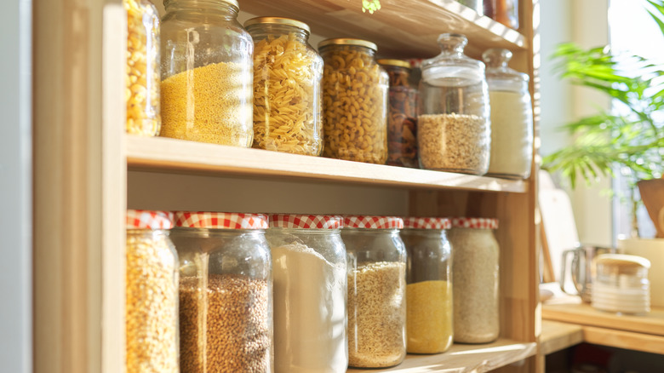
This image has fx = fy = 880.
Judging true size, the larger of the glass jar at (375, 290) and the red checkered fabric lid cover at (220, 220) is the glass jar.
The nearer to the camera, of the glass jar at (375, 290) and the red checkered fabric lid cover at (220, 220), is the red checkered fabric lid cover.
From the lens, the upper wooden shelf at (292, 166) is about 87 cm away.
